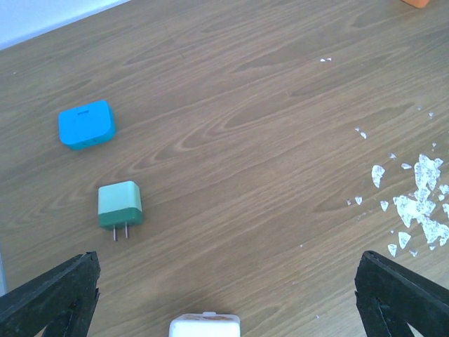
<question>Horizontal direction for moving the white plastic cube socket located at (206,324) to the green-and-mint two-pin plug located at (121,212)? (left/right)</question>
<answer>Left.</answer>
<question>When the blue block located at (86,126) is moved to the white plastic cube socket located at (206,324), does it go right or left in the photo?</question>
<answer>Right.</answer>
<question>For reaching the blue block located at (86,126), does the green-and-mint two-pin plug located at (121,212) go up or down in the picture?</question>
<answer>Up.</answer>
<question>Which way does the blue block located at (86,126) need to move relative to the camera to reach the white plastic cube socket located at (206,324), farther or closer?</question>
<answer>Closer.</answer>
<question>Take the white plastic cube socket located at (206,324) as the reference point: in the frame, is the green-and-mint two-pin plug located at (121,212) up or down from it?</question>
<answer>Up.</answer>
